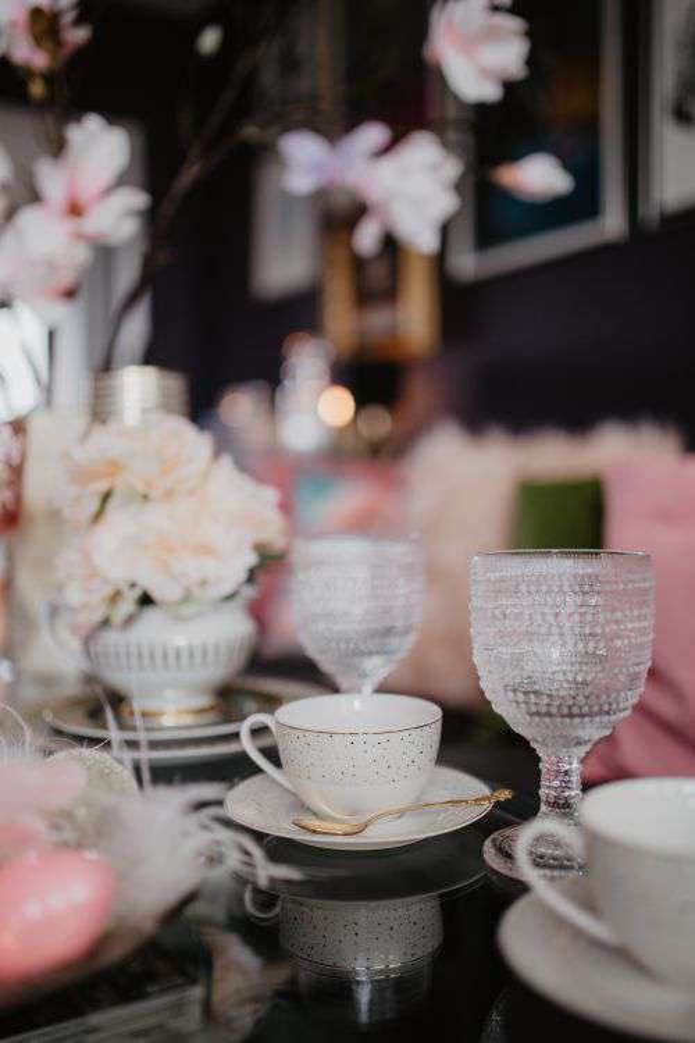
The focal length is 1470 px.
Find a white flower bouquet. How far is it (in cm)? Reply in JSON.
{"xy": [159, 524], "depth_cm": 102.3}
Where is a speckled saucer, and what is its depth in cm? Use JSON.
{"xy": [382, 836], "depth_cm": 80.2}
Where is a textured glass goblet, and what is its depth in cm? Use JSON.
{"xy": [560, 662], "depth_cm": 78.7}
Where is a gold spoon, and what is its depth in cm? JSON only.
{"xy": [409, 807], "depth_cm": 81.5}
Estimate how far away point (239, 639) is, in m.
1.092
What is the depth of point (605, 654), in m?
0.785
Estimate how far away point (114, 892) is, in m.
0.660
